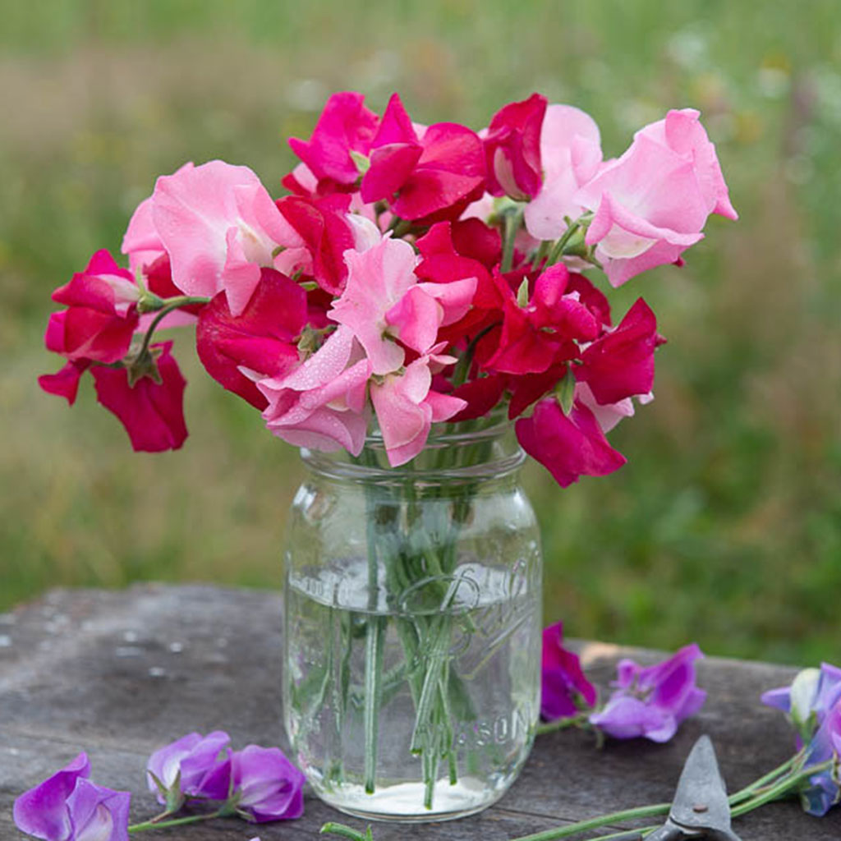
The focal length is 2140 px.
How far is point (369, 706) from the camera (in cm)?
68.2
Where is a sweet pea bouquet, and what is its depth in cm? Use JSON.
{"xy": [403, 283], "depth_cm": 60.8}
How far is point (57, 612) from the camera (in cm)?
89.6
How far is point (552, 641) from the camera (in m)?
0.770
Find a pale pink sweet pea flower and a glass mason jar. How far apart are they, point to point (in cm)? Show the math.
Pale pink sweet pea flower: at (655, 197), depth: about 61.9 cm
Glass mason jar: at (415, 627), depth: about 67.4 cm
Difference across the image: about 14.7 cm
Depth difference = 67.4 - 61.9 = 5.5 cm
Total distance = sqrt(difference across the image^2 + depth difference^2) = sqrt(14.7^2 + 5.5^2) = 15.7 cm
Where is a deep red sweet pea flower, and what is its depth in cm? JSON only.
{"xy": [253, 336], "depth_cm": 61.0}
